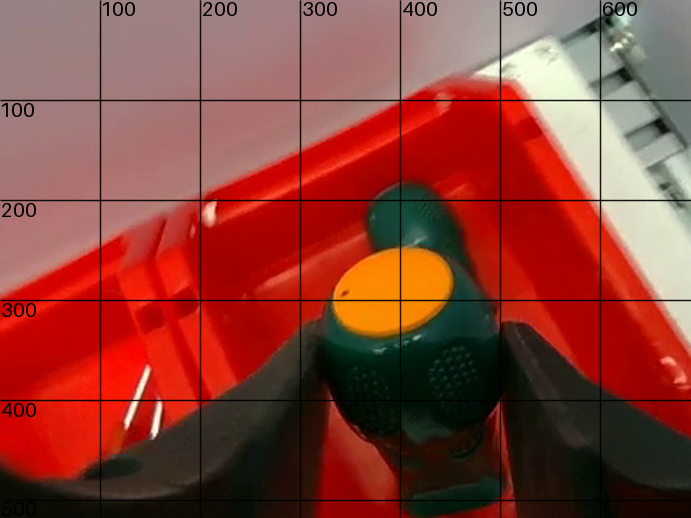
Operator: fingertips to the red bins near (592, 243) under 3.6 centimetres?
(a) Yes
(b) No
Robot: (b) No
